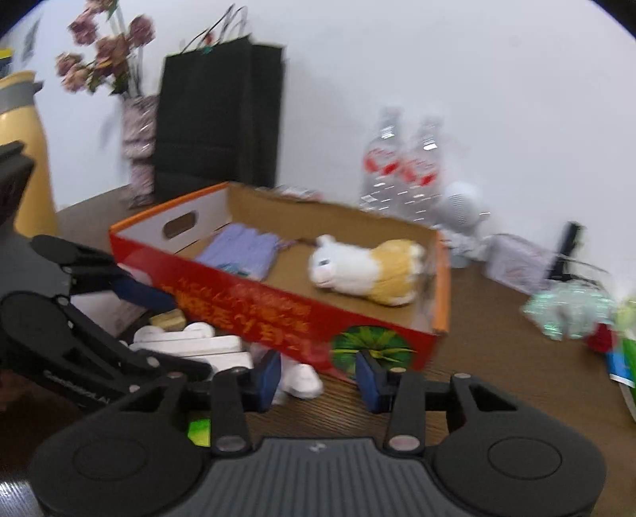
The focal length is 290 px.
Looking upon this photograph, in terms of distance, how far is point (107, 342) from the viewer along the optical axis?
4.77 inches

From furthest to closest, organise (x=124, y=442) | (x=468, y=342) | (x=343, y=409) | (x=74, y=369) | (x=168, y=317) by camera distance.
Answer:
(x=468, y=342)
(x=168, y=317)
(x=343, y=409)
(x=74, y=369)
(x=124, y=442)

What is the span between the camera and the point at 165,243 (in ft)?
1.122

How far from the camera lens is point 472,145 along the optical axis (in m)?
0.401

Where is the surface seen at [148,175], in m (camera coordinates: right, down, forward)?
(-0.384, -0.252, 0.562)

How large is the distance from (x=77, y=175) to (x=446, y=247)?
1286 mm

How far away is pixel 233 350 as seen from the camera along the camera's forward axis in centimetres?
20.6

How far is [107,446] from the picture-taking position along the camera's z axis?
0.045m

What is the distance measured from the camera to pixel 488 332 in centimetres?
29.8

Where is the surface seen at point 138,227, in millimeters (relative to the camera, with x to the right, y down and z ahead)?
(-206, -68, 293)

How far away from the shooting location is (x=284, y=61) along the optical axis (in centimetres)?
44.0

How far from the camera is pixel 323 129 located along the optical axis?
0.487m

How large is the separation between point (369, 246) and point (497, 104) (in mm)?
331

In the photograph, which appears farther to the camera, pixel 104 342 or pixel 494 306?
pixel 494 306

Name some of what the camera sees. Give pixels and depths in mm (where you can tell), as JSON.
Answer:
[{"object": "red cardboard box", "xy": [278, 313], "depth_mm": 213}, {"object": "folded lilac cloth", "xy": [242, 250], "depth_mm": 368}, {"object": "white foam block", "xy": [198, 346], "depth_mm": 199}, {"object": "yellow jug", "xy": [37, 179]}, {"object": "flower vase", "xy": [139, 151], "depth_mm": 522}, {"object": "black paper bag", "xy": [218, 119], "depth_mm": 420}]

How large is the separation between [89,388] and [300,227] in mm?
357

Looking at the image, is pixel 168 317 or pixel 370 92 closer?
pixel 168 317

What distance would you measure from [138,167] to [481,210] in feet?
2.295
